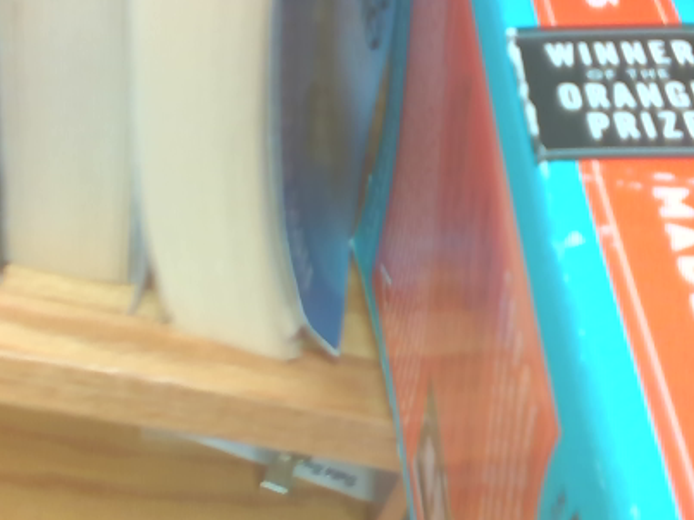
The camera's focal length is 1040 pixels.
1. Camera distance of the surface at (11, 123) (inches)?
About 8.2 inches.
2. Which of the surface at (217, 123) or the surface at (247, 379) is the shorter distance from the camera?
The surface at (217, 123).
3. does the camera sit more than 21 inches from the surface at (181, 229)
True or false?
False.
